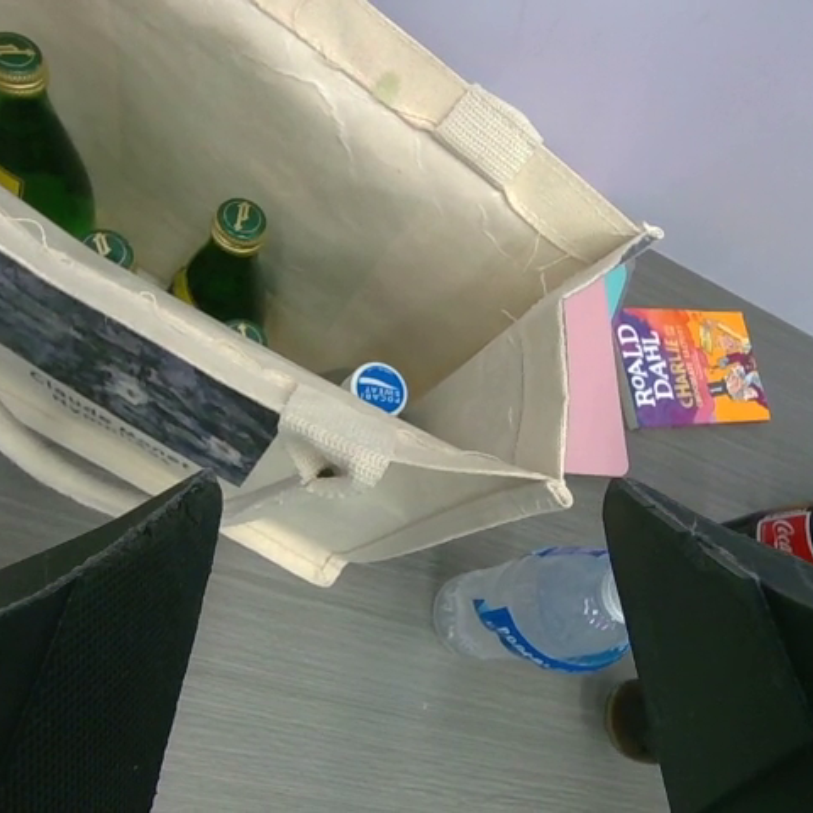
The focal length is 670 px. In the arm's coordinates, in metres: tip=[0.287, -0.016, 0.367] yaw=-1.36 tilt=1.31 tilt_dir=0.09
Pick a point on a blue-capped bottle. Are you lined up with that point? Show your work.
Blue-capped bottle: pixel (380, 388)
Where the gripper would land, going straight down: (208, 627)
Offset right in the image ≈ 0.042 m
Offset up in the image ≈ 0.094 m
Image right, in the arm's axes = (cos(yaw), sin(yaw)) = (cos(-1.36), sin(-1.36)) = (0.209, -0.978)
Image up, in the arm's axes = (-sin(yaw), cos(yaw)) = (0.978, 0.209)
Move = offset right · image right + offset up · image up = 0.042 · (0.209, -0.978) + 0.094 · (0.978, 0.209) = (0.101, -0.021) m
Target = tip + move = (0.287, -0.016) + (0.101, -0.021) = (0.388, -0.037) m
Distance to move = √(0.101² + (-0.021)²) = 0.103 m
Lined up (within 0.02 m)? 0.103 ≥ 0.02, so no
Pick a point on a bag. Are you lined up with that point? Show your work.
Bag: pixel (398, 221)
Where the gripper would land, going straight down: (208, 627)
Offset right in the image ≈ 0.038 m
Offset up in the image ≈ 0.174 m
Image right, in the arm's axes = (cos(yaw), sin(yaw)) = (cos(-1.36), sin(-1.36)) = (0.209, -0.978)
Image up, in the arm's axes = (-sin(yaw), cos(yaw)) = (0.978, 0.209)
Move = offset right · image right + offset up · image up = 0.038 · (0.209, -0.978) + 0.174 · (0.978, 0.209) = (0.178, -0.001) m
Target = tip + move = (0.287, -0.016) + (0.178, -0.001) = (0.465, -0.017) m
Distance to move = √(0.178² + (-0.001)²) = 0.178 m
Lined up (within 0.02 m)? 0.178 ≥ 0.02, so no
